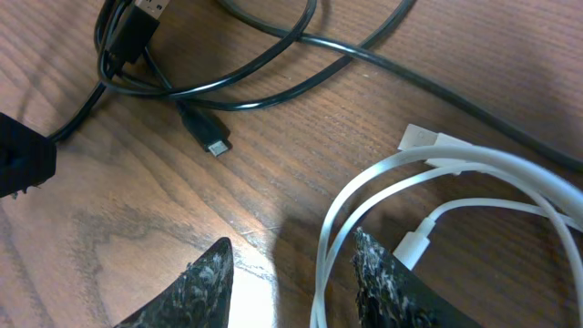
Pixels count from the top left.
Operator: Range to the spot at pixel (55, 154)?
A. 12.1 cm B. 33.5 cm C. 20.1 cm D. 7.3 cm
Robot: A
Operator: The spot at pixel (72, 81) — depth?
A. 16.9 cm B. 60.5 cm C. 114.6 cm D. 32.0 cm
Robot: A
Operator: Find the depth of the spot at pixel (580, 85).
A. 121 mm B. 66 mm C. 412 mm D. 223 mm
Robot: A
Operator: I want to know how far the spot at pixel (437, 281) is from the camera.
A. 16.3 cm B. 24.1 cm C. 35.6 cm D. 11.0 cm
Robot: D
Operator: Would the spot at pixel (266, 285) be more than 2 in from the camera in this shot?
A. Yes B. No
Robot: A
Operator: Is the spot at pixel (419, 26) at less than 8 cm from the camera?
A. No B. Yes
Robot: A
